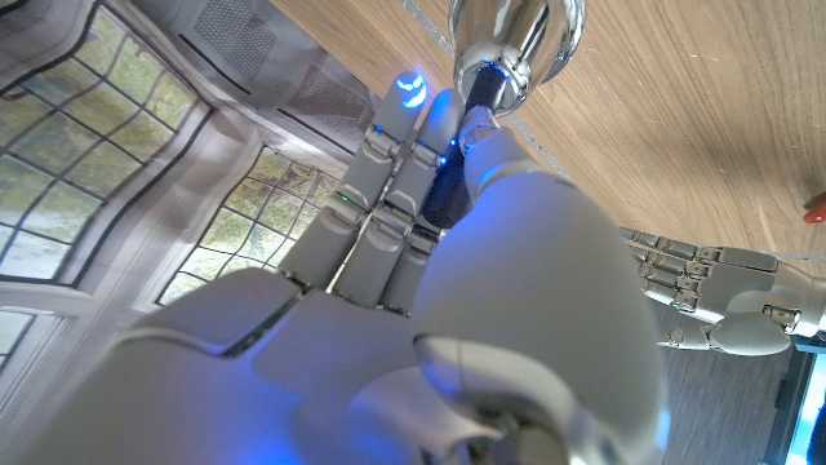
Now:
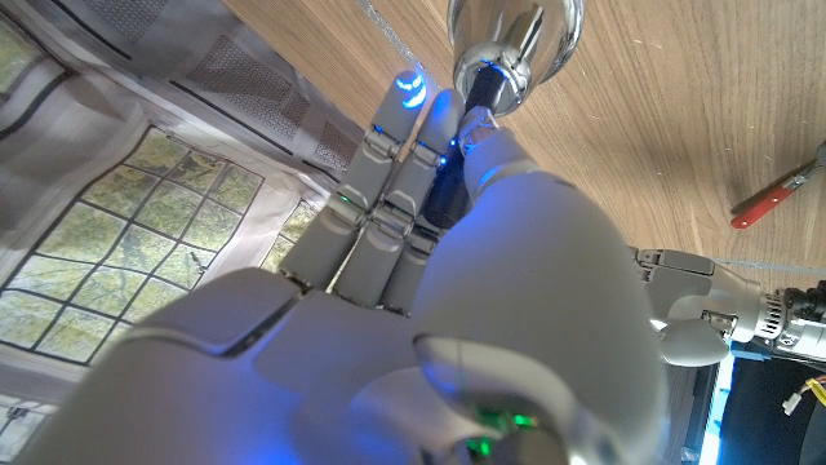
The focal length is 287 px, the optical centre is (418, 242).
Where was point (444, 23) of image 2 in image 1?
hidden
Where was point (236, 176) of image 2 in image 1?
[326, 183]
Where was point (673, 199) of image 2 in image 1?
[737, 194]
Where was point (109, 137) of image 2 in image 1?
[237, 156]
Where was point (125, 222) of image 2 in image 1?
[252, 222]
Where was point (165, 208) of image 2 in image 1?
[277, 211]
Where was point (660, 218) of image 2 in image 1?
[724, 214]
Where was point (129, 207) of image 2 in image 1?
[254, 210]
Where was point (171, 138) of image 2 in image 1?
[277, 155]
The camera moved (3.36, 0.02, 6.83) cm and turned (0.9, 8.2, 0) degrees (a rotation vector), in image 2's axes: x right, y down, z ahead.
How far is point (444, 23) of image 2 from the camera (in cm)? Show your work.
Match in image 1: hidden, so can't triangulate
Depth ≈ 33.3 cm
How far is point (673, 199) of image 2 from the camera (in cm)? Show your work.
Match in image 1: (737, 194)
Lens distortion: small
Corrected for the turn = (737, 194) rotated by (-0.9, -8.2, 0) degrees = (657, 205)
Shift in x = 657 - 673 = -16 px
Pixels from centre = 657 - 418 = 239 px
Depth = (focal length × move right - pixels from centre × move ahead) / shift = (287 × 3.36 - 239 × 6.83) / (-16) = (964.32 - 1632.37) / (-16) = -668.05 / (-16) = 41.8 cm
